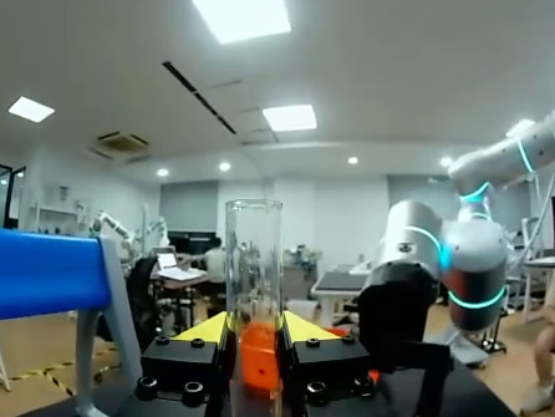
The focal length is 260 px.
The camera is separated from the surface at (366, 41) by 1.79 m.
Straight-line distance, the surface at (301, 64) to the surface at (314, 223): 3.50 m.
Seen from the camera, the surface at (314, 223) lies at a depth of 5.23 m.
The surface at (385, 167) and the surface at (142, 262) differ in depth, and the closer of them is the surface at (142, 262).
